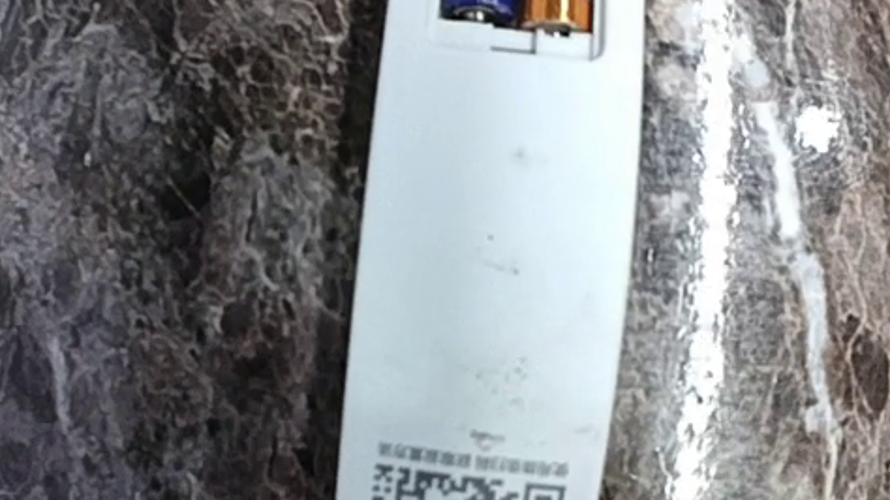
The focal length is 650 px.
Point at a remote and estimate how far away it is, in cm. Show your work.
Location: (492, 292)
Edges: (360, 228), (631, 257)
Size in the image = sqrt((631 - 360)^2 + (257 - 228)^2) = 273 px
Physical size ≈ 3.5 cm
Depth = focal length * physical size / size in the image = 650 * 3.5 / 273 = 8.3 cm
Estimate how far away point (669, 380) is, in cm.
9.9
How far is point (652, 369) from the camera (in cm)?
9.9
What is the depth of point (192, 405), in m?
0.106
